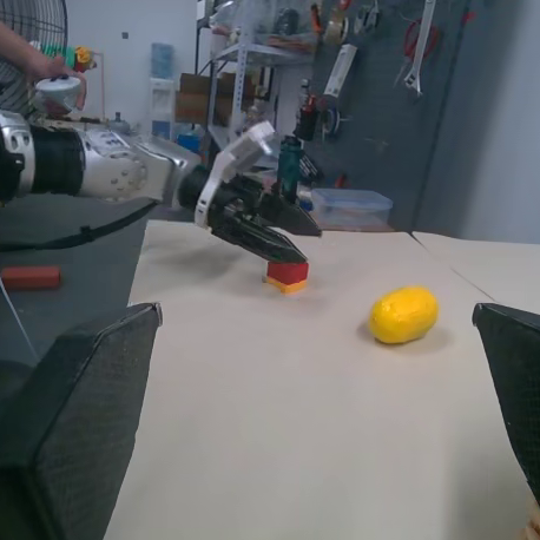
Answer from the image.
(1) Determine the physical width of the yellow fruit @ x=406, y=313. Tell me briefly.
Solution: Maybe 0.043 metres.
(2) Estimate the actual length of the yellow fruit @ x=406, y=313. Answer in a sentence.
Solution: It comes to about 0.062 metres.
